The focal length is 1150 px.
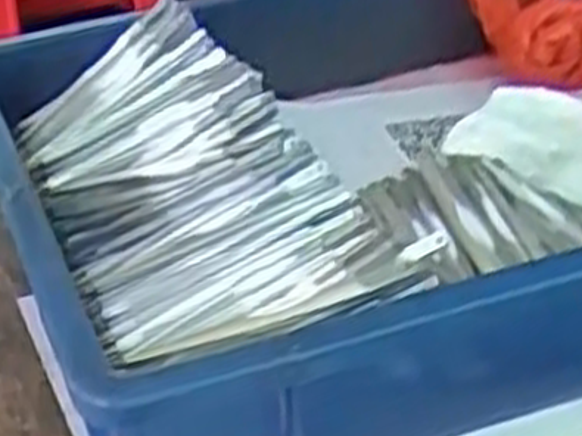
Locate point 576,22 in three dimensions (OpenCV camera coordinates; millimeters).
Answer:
(138, -94, 588)

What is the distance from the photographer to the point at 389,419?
407 millimetres

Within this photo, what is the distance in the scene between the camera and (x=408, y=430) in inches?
16.45

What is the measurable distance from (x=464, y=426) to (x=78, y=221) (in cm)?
17.7

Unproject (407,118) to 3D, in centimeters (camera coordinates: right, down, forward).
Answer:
(5.9, -5.0, 60.7)

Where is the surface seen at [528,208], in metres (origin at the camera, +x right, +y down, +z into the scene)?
(0.094, -0.003, 0.473)

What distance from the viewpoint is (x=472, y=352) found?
395 mm

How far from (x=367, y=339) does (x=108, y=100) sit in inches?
8.48

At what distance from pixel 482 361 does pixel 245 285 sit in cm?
8.7

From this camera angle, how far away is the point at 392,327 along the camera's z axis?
1.206 feet

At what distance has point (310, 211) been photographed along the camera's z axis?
430 mm

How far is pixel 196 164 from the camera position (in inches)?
18.19

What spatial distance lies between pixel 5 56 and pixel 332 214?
213mm

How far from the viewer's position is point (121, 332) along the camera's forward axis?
417mm

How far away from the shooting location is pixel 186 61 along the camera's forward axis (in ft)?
1.76

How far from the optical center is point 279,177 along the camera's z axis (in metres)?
0.45

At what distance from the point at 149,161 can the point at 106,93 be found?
6.9 centimetres

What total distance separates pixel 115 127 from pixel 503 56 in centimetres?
22.5
